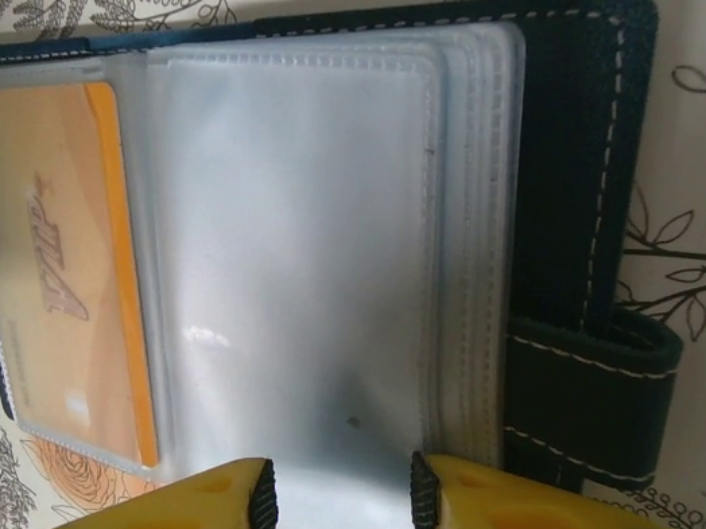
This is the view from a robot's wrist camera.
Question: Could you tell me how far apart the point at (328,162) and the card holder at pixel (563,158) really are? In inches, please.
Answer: The distance is about 1.3 in.

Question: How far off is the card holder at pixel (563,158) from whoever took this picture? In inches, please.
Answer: Its depth is about 2.8 in.

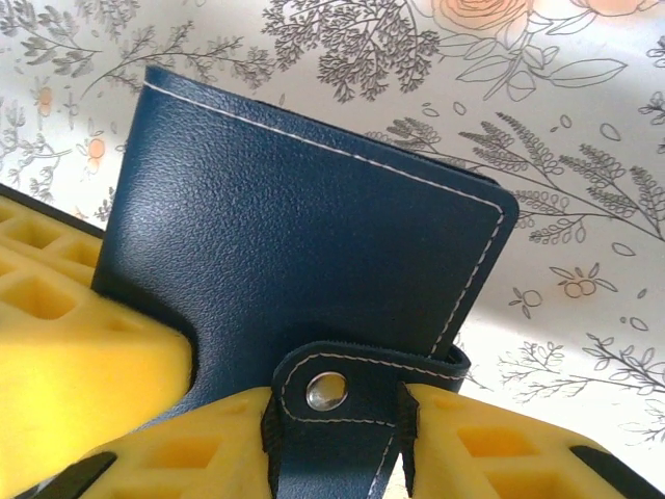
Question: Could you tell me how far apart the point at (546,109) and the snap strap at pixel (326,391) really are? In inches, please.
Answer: The distance is about 4.5 in.

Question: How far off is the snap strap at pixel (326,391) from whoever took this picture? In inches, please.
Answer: Its depth is about 3.4 in.

